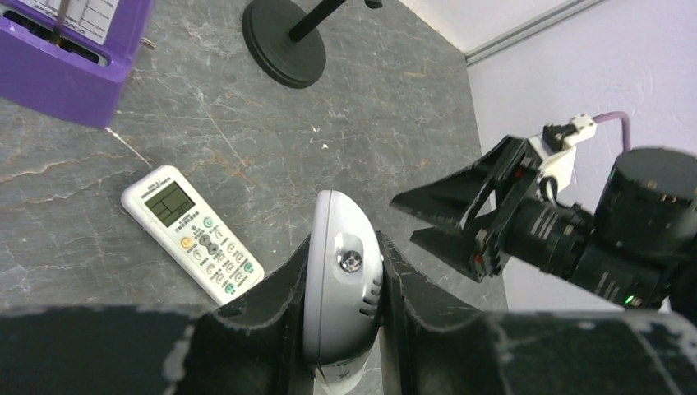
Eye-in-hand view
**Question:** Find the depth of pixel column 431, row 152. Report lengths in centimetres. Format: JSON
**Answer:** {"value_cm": 65.4}

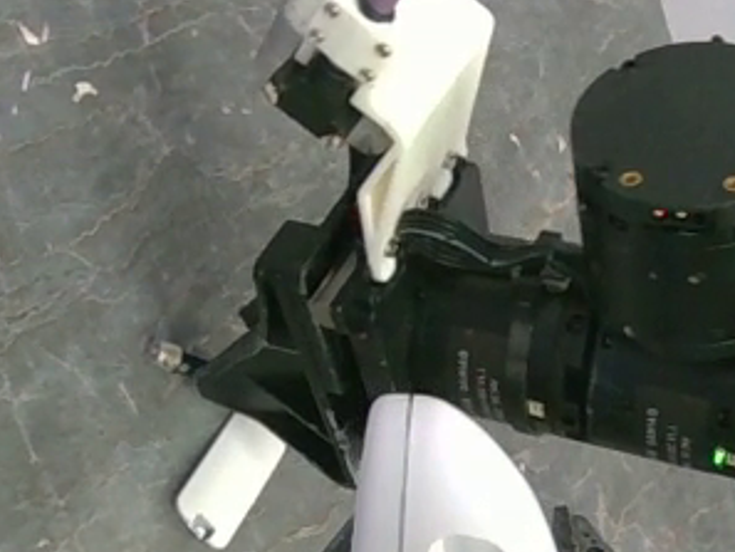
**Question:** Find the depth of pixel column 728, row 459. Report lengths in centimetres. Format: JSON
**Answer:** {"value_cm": 27.7}

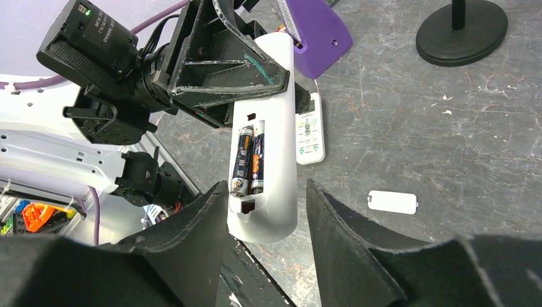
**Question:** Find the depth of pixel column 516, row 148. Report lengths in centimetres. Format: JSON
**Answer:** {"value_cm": 33.7}

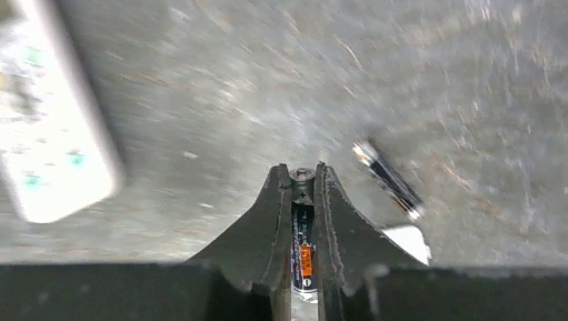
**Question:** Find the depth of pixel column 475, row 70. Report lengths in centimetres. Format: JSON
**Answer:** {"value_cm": 21.3}

